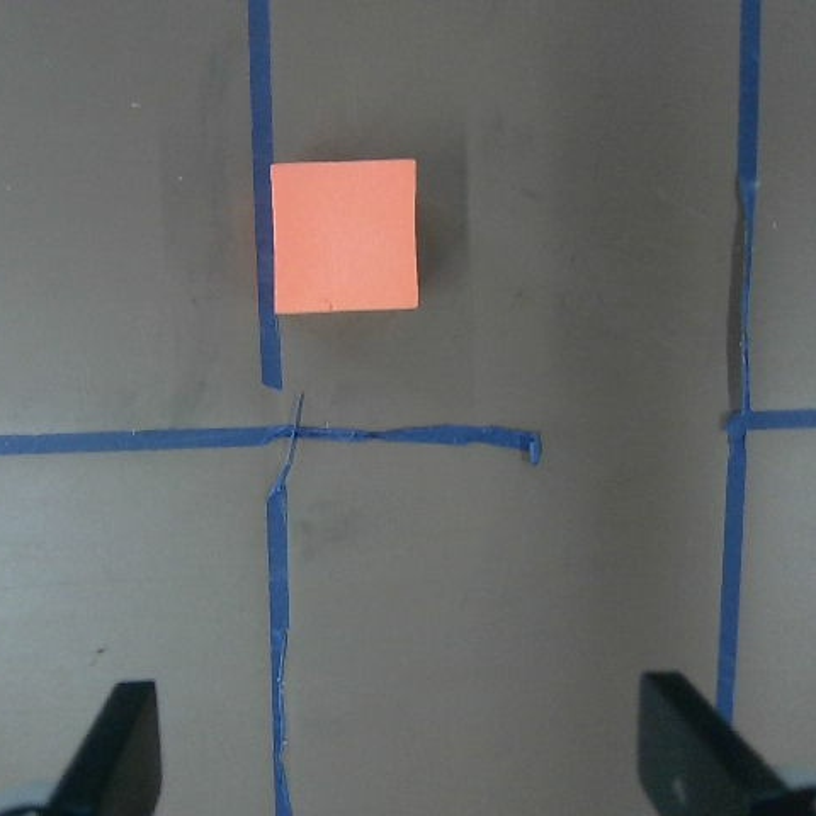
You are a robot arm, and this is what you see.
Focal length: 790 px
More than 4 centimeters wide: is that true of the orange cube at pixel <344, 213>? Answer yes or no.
Yes
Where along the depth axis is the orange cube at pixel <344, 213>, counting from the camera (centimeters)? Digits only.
32.5
